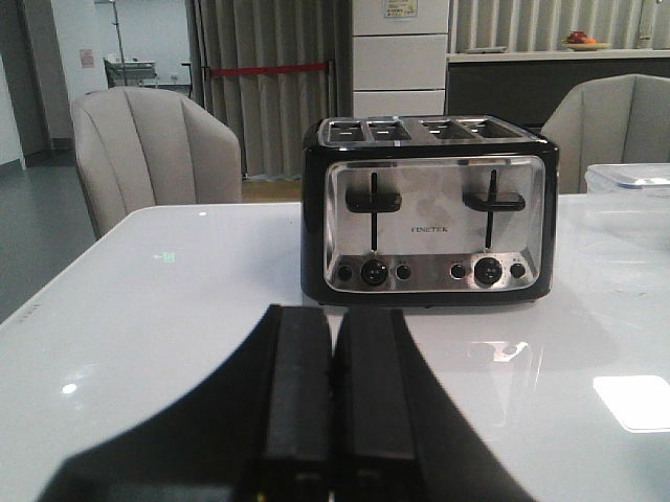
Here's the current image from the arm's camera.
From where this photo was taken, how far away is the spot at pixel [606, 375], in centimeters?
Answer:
The distance from the camera to the spot at pixel [606, 375] is 42.7 cm.
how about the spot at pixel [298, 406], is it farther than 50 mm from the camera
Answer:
Yes
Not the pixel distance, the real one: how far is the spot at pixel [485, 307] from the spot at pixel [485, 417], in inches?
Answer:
The real-world distance between the spot at pixel [485, 307] and the spot at pixel [485, 417] is approximately 7.0 in.
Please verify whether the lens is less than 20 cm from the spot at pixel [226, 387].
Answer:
Yes
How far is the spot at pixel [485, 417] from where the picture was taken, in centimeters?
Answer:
The spot at pixel [485, 417] lies at roughly 38.2 cm from the camera.
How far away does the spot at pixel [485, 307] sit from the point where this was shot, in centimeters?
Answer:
The camera is separated from the spot at pixel [485, 307] by 54.3 cm.
